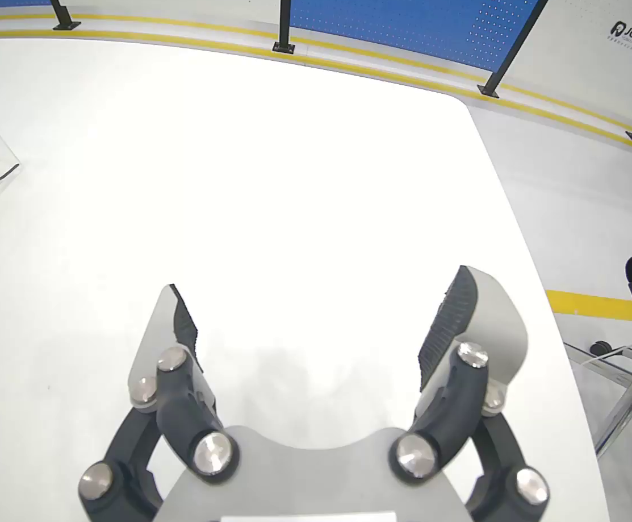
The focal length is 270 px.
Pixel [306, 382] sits 17.6 centimeters from the camera.
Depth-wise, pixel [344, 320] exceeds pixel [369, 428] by 3.4 centimeters.
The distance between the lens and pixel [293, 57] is 170.1 centimeters.
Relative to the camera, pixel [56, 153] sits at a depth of 25.1 centimeters.
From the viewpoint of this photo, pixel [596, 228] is 136.1 centimeters away.
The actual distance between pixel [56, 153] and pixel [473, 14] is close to 219.1 centimeters.
